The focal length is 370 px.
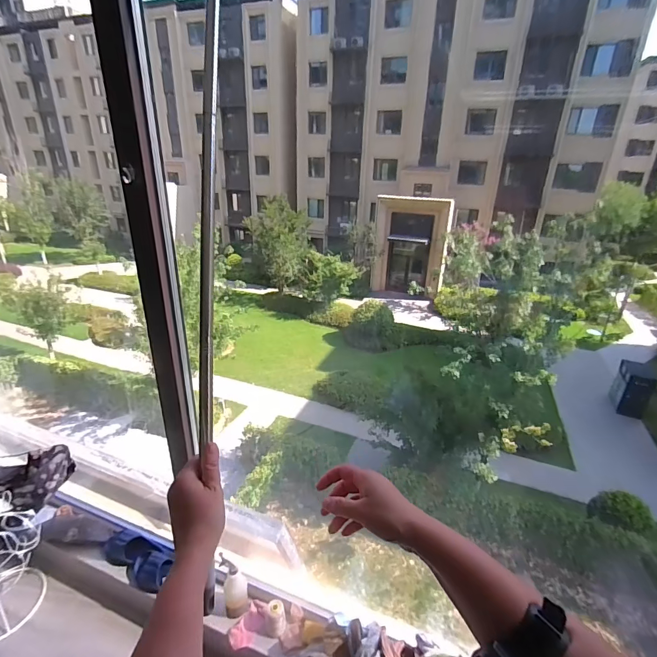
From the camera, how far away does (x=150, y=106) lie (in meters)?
0.839

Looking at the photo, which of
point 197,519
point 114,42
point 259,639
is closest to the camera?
point 197,519

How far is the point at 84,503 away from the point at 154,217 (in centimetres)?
147.4

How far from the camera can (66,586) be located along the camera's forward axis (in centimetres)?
147.8

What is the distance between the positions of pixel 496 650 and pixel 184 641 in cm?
30.0

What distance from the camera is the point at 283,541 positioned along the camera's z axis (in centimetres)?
157.8

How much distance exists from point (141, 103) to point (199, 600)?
3.093 ft

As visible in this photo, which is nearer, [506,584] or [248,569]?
[506,584]

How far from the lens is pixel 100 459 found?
1803 millimetres

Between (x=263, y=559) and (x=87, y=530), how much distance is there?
0.717m

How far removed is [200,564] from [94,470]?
5.743 feet

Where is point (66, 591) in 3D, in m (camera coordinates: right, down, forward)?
(-1.041, 1.047, 1.475)

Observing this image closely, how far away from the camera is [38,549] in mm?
1425

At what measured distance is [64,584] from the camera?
1475mm

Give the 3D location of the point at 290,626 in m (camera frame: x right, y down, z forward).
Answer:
(-0.128, 1.018, 1.268)

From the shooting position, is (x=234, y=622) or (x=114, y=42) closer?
(x=114, y=42)

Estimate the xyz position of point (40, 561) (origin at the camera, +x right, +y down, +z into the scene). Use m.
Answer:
(-1.129, 0.911, 1.454)

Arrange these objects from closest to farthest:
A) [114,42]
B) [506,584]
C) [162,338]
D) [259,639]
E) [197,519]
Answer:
[506,584] → [197,519] → [114,42] → [162,338] → [259,639]

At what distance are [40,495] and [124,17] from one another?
1.637 m

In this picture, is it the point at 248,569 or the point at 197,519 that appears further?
the point at 248,569

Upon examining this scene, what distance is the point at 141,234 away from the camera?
0.936 m

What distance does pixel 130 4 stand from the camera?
763 mm

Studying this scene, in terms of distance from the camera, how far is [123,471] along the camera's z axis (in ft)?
5.753
